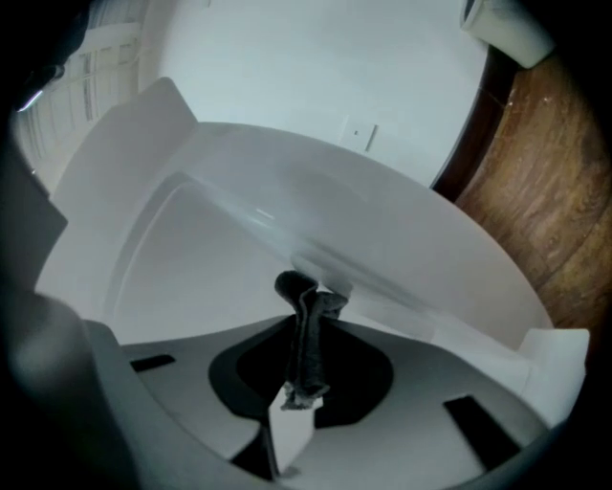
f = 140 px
Input: ok so pixel x=303, y=320 and pixel x=400, y=168, which one is further away from the camera in this shot
Output: Pixel x=400, y=168 is further away.
Input: For my depth test, please say which of pixel x=295, y=330 and pixel x=271, y=123 is the farther object.
Output: Pixel x=271, y=123 is further away.
Input: Estimate the distance between the camera and pixel x=273, y=118. (in centimetres) A rough figure will do.
Output: Estimated at 42 cm.
Input: Find the real distance, not the image one, between pixel x=295, y=330 and pixel x=303, y=320. (in centimetres) A rough figure will do.
Output: 1 cm
